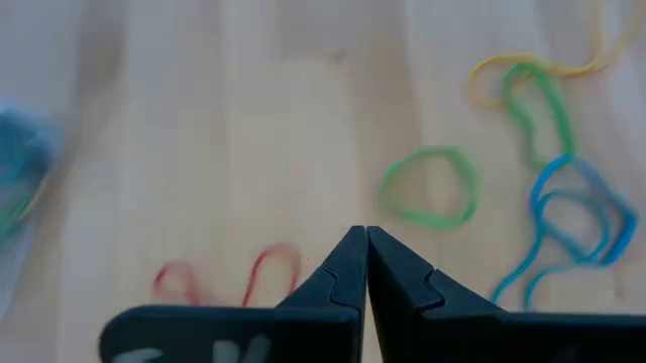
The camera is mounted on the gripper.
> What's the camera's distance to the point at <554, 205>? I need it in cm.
I'd say 20.0 cm.
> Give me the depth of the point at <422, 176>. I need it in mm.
Looks like 217 mm.
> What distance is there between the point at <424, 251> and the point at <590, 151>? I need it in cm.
The distance is about 12.2 cm.
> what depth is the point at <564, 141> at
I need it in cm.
20.6 cm, roughly.
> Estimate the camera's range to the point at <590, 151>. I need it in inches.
Somewhere near 8.0 in.
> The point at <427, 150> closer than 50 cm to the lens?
Yes.
